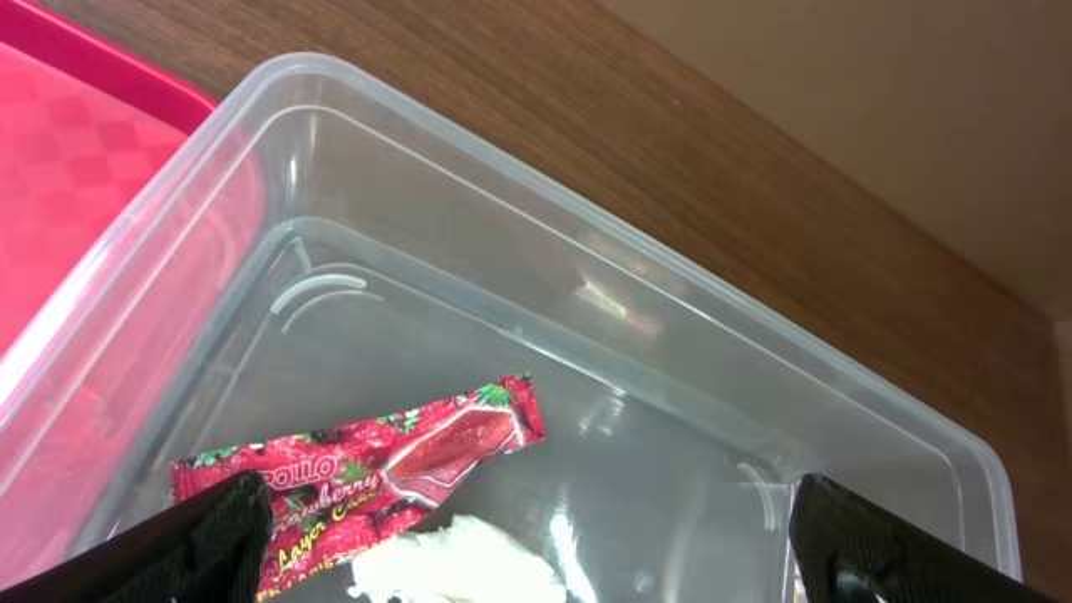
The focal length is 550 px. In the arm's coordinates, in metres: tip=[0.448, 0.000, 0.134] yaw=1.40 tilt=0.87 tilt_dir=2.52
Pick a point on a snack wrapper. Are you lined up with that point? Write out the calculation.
Snack wrapper: pixel (386, 456)
Where the gripper would land if it went straight down: (385, 489)
Error right in the picture ≈ 0.000 m
Error up in the picture ≈ 0.011 m
Picture right, in the arm's axes = (cos(yaw), sin(yaw)) = (cos(1.40), sin(1.40)) = (0.170, 0.985)
Picture up, in the arm's axes = (-sin(yaw), cos(yaw)) = (-0.985, 0.170)
Move = error right × picture right + error up × picture up = 0.000 × (0.170, 0.985) + 0.011 × (-0.985, 0.170) = (-0.011, 0.002) m
New position = tip + move = (0.448, 0.000) + (-0.011, 0.002) = (0.437, 0.002) m
Length of the move = √((-0.011)² + 0.002²) = 0.011 m
Lined up (within 0.02 m)? 0.011 < 0.02, so yes
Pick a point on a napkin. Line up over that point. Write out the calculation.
Napkin: pixel (453, 561)
Where the gripper would land if it went straight down: (385, 489)
Error right in the picture ≈ 0.027 m
Error up in the picture ≈ -0.025 m
Picture right, in the arm's axes = (cos(yaw), sin(yaw)) = (cos(1.40), sin(1.40)) = (0.170, 0.985)
Picture up, in the arm's axes = (-sin(yaw), cos(yaw)) = (-0.985, 0.170)
Move = error right × picture right + error up × picture up = 0.027 × (0.170, 0.985) + (-0.025) × (-0.985, 0.170) = (0.029, 0.022) m
New position = tip + move = (0.448, 0.000) + (0.029, 0.022) = (0.477, 0.022) m
Length of the move = √(0.029² + 0.022²) = 0.036 m
Lined up to begin with (within 0.02 m)? 0.036 ≥ 0.02, so no
